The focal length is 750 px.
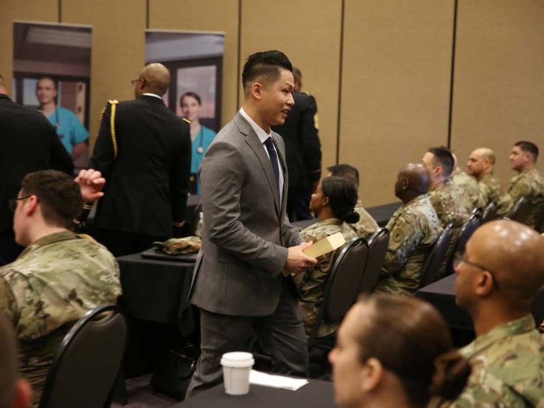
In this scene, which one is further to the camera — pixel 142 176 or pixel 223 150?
pixel 142 176

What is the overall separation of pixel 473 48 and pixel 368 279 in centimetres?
504

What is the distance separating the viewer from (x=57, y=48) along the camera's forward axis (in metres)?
8.49

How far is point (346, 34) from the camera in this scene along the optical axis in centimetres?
864

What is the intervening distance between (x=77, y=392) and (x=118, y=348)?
19 cm

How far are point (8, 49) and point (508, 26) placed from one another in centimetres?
598

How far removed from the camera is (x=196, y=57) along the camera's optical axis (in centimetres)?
854

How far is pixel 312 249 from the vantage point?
8.82ft

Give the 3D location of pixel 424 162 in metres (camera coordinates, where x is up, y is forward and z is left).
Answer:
(0.34, 6.14, -1.25)

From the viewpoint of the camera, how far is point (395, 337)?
1.25 m

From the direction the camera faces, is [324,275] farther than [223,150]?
Yes

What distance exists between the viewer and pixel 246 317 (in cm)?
274

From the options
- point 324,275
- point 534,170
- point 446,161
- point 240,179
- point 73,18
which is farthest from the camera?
point 73,18

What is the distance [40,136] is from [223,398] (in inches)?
105

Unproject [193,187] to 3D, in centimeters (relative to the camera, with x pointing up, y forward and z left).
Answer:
(19, 829, 87)

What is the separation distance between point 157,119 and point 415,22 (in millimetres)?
4871

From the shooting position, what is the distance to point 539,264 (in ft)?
5.80

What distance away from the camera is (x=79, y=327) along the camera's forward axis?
1.97 meters

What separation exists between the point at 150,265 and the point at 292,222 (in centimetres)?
269

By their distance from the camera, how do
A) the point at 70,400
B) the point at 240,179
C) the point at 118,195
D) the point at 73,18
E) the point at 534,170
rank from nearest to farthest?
the point at 70,400 → the point at 240,179 → the point at 118,195 → the point at 534,170 → the point at 73,18

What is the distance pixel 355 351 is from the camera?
4.23ft

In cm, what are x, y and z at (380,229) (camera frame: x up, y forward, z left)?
(-14, 397, -57)

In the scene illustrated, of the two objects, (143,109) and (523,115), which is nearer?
(143,109)
